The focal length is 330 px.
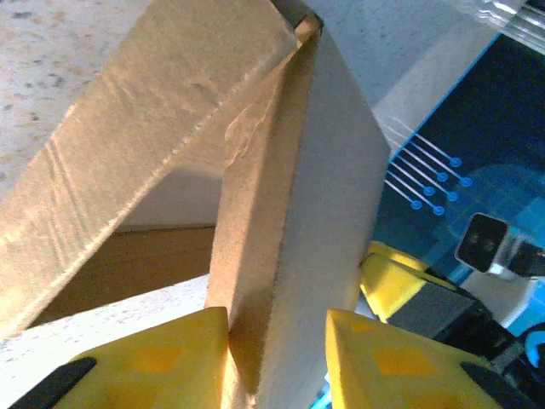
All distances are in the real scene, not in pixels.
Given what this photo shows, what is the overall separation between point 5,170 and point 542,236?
0.750 meters

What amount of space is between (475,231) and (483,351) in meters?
0.090

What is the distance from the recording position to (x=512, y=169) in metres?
0.607

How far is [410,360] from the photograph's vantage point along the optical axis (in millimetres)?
69

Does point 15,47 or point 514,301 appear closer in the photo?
point 15,47

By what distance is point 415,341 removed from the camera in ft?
0.230

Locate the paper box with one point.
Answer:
[289, 213]

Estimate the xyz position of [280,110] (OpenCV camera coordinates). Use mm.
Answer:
(2, -27, 95)

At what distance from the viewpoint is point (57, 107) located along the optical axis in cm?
11.8

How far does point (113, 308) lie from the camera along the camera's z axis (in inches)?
9.84

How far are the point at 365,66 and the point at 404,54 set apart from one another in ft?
0.240

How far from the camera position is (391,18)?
0.828 feet

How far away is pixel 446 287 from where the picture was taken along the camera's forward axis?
0.215 metres

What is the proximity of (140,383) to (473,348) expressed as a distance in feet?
0.760

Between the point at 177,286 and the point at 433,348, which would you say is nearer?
the point at 433,348

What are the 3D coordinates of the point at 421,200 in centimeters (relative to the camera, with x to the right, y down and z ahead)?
(30.5, -0.7, 67.4)

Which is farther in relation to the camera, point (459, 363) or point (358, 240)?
point (358, 240)

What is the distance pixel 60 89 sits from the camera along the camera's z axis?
11.4cm
